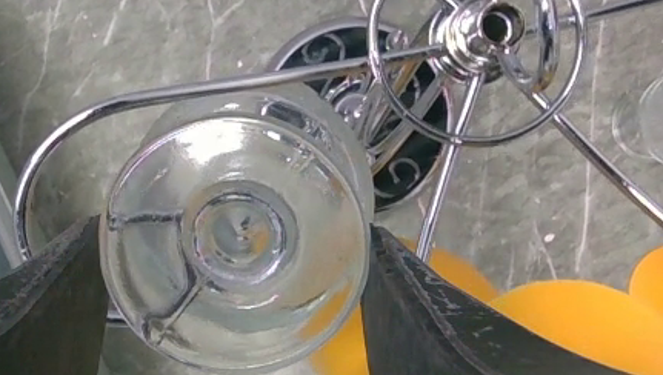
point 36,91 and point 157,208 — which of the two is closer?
point 157,208

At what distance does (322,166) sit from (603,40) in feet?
1.460

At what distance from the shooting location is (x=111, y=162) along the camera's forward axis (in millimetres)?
482

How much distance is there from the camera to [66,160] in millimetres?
479

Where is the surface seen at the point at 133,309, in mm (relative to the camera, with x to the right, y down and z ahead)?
(-41, 25, 134)

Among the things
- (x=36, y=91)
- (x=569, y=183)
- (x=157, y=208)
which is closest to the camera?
(x=157, y=208)

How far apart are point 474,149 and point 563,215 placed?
0.083m

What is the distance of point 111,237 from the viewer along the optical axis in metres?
0.132

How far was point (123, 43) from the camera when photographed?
0.482 meters

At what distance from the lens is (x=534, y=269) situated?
0.513m

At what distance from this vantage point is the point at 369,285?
0.132m

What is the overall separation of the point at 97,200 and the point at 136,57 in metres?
0.111

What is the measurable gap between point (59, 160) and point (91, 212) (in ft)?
0.151

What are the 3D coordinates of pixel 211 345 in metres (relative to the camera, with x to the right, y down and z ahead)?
(-0.025, 0.032, 0.137)

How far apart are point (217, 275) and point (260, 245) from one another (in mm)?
11

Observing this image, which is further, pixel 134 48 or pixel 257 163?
pixel 134 48

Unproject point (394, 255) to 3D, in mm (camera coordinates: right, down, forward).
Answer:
(11, 12, 122)

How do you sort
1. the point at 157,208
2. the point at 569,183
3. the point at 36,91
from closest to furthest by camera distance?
1. the point at 157,208
2. the point at 36,91
3. the point at 569,183

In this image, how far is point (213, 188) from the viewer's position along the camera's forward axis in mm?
133

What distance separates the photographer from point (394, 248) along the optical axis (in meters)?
0.126

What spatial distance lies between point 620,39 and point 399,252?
459 mm

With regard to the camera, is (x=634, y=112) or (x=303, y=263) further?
(x=634, y=112)

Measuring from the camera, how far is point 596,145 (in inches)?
20.25
